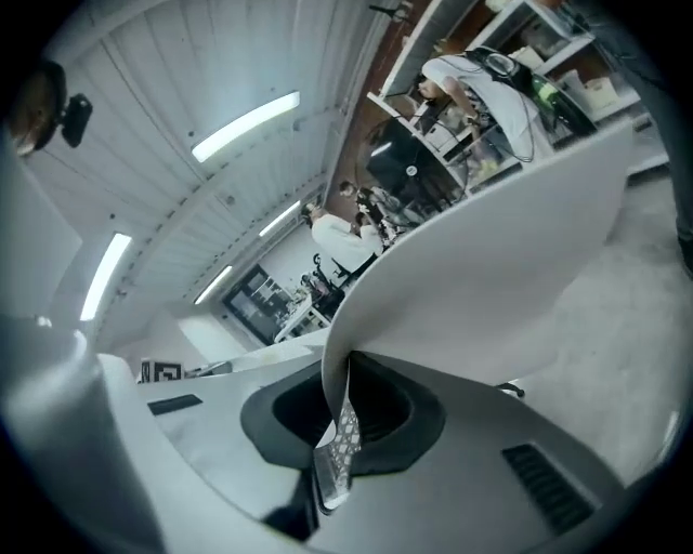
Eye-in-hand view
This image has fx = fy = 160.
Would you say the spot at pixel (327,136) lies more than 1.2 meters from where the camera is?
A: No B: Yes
B: Yes
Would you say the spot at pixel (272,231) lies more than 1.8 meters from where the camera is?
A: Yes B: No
A: Yes
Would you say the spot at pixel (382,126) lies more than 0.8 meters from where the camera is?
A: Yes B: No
A: Yes
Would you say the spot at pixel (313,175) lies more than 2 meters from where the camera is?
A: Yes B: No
A: Yes
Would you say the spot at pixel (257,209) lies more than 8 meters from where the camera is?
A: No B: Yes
A: No
